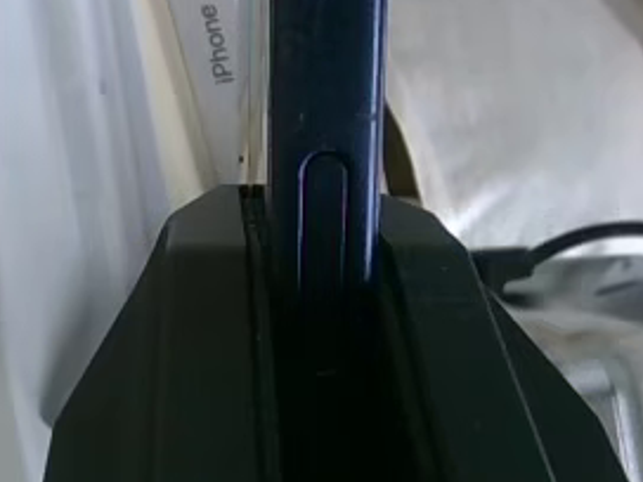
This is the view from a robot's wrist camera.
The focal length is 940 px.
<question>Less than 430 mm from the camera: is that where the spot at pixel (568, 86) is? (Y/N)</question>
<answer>N.</answer>
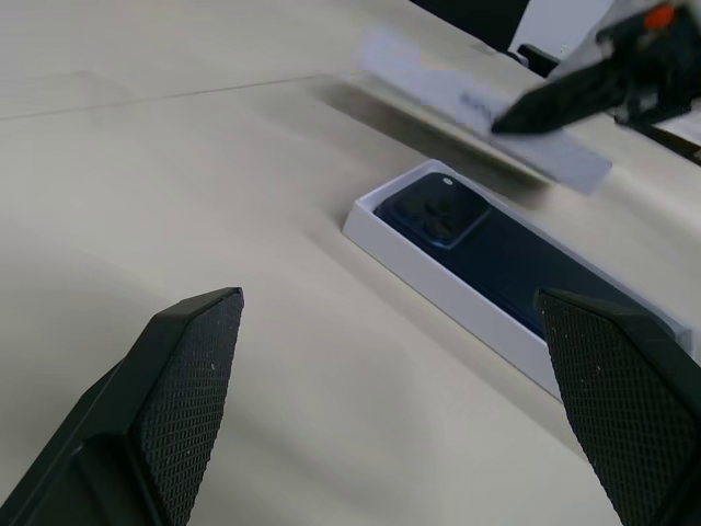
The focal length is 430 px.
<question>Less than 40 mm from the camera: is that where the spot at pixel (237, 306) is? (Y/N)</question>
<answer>N.</answer>
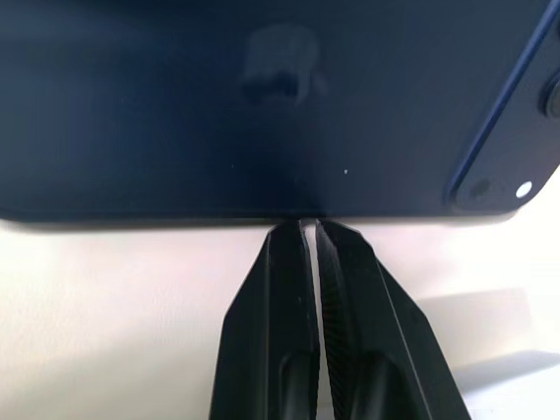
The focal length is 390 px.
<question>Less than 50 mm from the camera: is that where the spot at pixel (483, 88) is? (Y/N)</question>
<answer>N.</answer>
